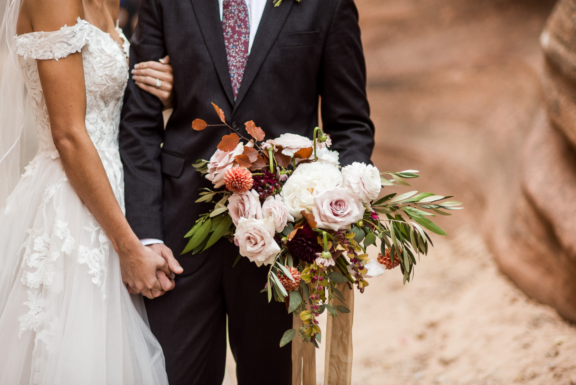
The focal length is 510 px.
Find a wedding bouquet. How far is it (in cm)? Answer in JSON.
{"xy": [308, 218], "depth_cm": 95.4}
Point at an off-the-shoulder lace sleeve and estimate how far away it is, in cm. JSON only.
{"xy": [53, 42], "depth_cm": 100.7}
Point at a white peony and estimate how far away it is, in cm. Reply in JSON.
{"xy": [308, 186], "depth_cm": 97.3}
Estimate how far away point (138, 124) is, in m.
1.214
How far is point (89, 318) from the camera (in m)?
1.051
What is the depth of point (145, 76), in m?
1.205
